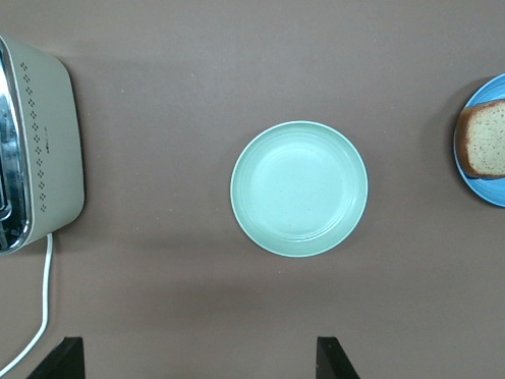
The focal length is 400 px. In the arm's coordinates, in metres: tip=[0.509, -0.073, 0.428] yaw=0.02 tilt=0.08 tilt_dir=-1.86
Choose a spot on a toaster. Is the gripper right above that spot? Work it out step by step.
Toaster: pixel (0, 95)
Where the gripper would land: (226, 189)
Gap right in the image ≈ -0.226 m
Gap up in the image ≈ 0.131 m
Image right, in the arm's axes = (cos(yaw), sin(yaw)) = (cos(0.02), sin(0.02)) = (1.000, 0.020)
Image up, in the arm's axes = (-sin(yaw), cos(yaw)) = (-0.020, 1.000)
Move = gap right × image right + gap up × image up = -0.226 × (1.000, 0.020) + 0.131 × (-0.020, 1.000) = (-0.229, 0.126) m
Goal = tip + move = (0.509, -0.073) + (-0.229, 0.126) = (0.280, 0.053) m
Distance to move = √((-0.229)² + 0.126²) = 0.261 m
Lined up (within 0.02 m)? 0.261 ≥ 0.02, so no
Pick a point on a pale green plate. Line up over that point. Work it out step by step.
Pale green plate: pixel (298, 186)
Where the gripper would land: (226, 189)
Gap right in the image ≈ 0.107 m
Gap up in the image ≈ 0.003 m
Image right, in the arm's axes = (cos(yaw), sin(yaw)) = (cos(0.02), sin(0.02)) = (1.000, 0.020)
Image up, in the arm's axes = (-sin(yaw), cos(yaw)) = (-0.020, 1.000)
Move = gap right × image right + gap up × image up = 0.107 × (1.000, 0.020) + 0.003 × (-0.020, 1.000) = (0.107, 0.005) m
Goal = tip + move = (0.509, -0.073) + (0.107, 0.005) = (0.616, -0.068) m
Distance to move = √(0.107² + 0.005²) = 0.107 m
Lined up before the move (within 0.02 m)? 0.107 ≥ 0.02, so no
